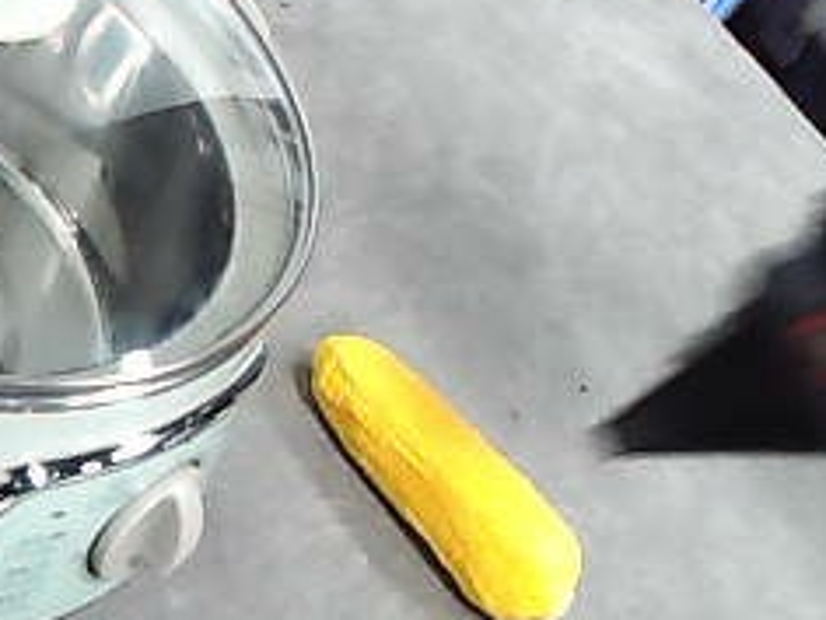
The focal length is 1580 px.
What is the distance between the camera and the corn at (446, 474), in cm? Approx. 57.8 centimeters
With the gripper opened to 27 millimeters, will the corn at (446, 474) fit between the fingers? No
